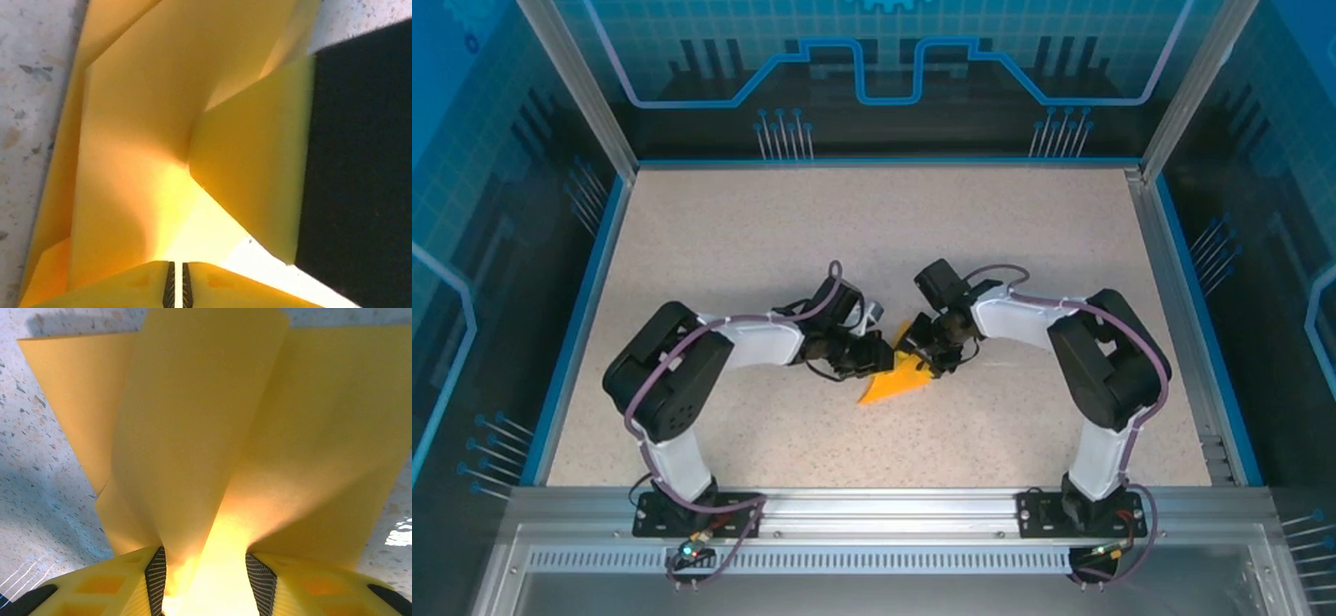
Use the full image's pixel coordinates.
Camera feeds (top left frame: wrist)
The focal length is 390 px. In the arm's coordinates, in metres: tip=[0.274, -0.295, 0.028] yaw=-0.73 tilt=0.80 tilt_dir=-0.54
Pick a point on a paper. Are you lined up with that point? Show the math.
Paper: at (154, 98)
Spot straight below the gripper: (141, 253)
Offset right in the image ≈ 0.004 m
Offset up in the image ≈ 0.042 m
Image right, in the arm's axes = (cos(yaw), sin(yaw)) = (cos(-0.73), sin(-0.73)) = (0.745, -0.667)
Image up, in the arm's axes = (-sin(yaw), cos(yaw)) = (0.667, 0.745)
Move = offset right * image right + offset up * image up = 0.004 * (0.745, -0.667) + 0.042 * (0.667, 0.745) = (0.031, 0.029) m
Goal = tip + move = (0.274, -0.295) + (0.031, 0.029) = (0.305, -0.266) m
Distance to move = sqrt(0.031^2 + 0.029^2) = 0.042 m
Lined up (within 0.02 m)? 0.042 >= 0.02, so no
